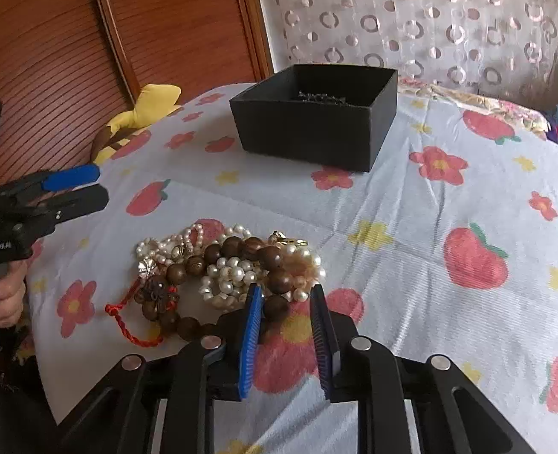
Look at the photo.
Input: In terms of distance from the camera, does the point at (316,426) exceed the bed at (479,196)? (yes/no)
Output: no
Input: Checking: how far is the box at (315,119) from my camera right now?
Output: approx. 185 millimetres
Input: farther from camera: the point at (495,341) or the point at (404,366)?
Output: the point at (495,341)
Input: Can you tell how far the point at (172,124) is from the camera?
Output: approx. 369 millimetres
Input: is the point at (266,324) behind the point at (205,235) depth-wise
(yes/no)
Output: no
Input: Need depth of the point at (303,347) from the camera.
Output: approx. 119 millimetres
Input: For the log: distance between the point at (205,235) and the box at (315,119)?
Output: approx. 118 millimetres
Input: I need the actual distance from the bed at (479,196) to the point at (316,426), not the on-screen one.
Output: approx. 191 millimetres
